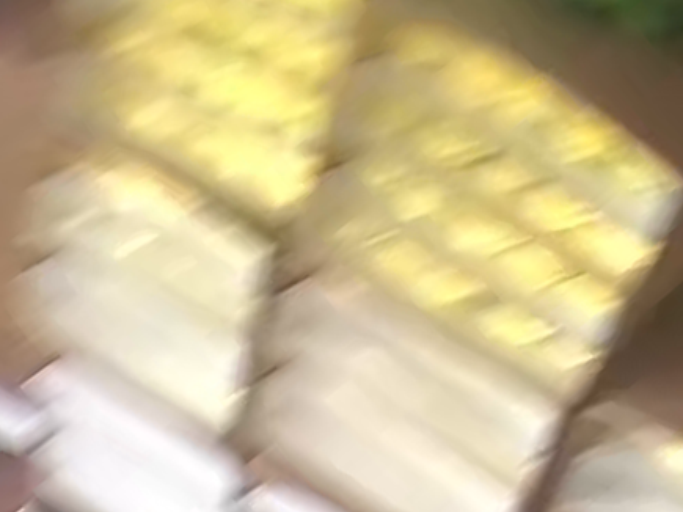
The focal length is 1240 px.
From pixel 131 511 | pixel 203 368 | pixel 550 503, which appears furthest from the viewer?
pixel 131 511

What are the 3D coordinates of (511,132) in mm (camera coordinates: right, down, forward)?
(82, -59, 603)

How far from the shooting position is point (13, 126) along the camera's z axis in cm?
118.4

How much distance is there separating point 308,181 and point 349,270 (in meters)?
0.052

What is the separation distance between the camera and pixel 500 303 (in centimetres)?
61.5

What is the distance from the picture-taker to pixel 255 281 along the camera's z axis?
69.0 centimetres

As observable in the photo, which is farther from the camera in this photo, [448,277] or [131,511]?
[131,511]

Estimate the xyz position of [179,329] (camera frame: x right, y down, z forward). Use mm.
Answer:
(-94, 43, 724)

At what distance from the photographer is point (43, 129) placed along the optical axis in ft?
3.912

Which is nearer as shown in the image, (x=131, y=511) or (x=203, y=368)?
(x=203, y=368)

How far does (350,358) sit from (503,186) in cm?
13.7

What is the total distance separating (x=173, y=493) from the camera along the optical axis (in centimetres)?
79.5

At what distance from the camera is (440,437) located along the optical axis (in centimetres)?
65.9

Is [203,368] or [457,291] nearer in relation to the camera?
[457,291]

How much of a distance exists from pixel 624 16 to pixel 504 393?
0.257 m

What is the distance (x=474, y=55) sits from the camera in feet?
1.963

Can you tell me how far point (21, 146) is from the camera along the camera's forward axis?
3.903 feet

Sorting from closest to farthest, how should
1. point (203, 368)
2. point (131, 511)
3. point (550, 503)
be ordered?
point (550, 503)
point (203, 368)
point (131, 511)

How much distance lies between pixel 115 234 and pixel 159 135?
6.7cm

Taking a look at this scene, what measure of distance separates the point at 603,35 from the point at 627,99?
1.94 inches

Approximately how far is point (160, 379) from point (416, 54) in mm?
265

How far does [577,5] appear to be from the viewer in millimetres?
763

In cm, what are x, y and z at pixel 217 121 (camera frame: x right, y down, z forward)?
(-6.8, -7.4, 68.7)
